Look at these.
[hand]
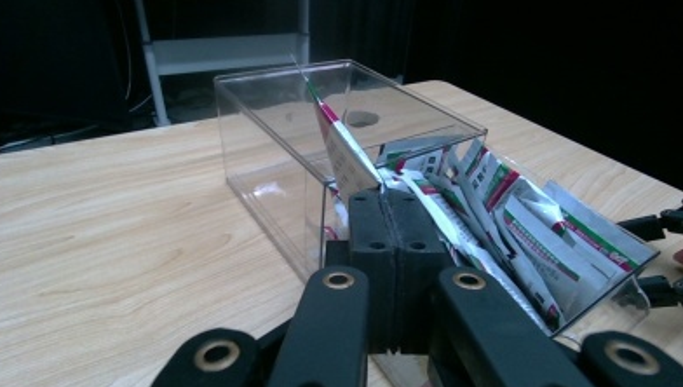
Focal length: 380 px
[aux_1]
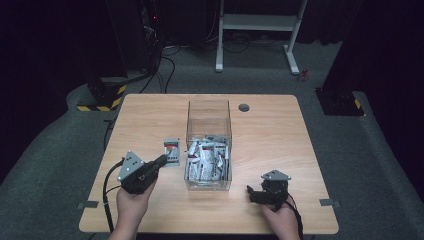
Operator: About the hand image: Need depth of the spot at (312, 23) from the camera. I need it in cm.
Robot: 194.4 cm.
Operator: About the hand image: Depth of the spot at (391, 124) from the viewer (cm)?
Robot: It's about 38.4 cm away.
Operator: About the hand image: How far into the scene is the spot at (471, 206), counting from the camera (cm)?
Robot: Looks like 26.2 cm.
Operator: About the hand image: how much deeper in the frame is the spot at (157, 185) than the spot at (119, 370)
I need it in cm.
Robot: The gap is 15.5 cm.
